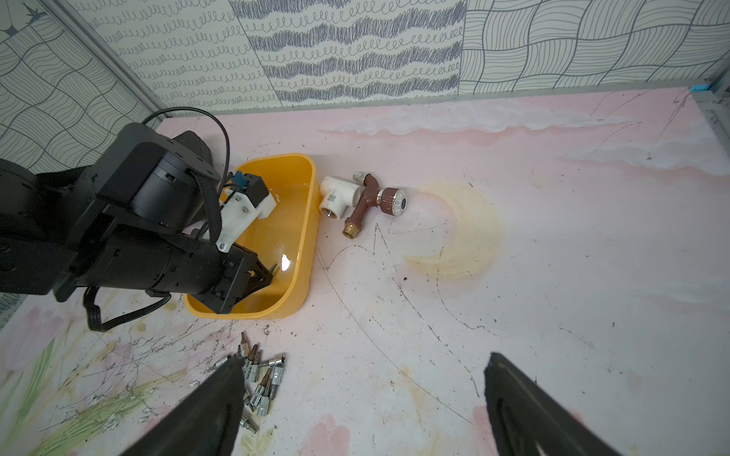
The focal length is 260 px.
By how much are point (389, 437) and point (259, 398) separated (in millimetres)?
157

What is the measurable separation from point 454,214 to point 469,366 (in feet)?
0.613

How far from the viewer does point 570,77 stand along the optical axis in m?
0.453

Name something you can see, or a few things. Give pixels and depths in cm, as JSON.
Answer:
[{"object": "white pipe fitting", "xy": [337, 195], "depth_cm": 39.6}]

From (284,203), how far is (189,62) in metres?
0.433

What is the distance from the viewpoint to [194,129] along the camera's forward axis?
0.648 meters

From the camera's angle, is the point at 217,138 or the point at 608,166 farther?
the point at 217,138

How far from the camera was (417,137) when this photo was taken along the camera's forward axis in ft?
1.531

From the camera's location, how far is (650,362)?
0.251m

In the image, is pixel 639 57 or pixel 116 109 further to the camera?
pixel 116 109

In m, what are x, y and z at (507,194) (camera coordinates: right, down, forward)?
(0.213, -0.038, 0.372)

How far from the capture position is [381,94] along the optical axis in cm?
55.6

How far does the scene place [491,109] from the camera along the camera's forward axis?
1.508ft

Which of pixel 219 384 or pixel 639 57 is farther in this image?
pixel 639 57

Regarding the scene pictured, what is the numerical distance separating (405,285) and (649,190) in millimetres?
335

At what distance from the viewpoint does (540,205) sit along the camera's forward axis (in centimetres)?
35.4

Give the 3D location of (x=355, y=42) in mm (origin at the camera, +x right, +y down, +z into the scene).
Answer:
(-11, -315, 481)

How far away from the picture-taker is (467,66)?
47.4 cm
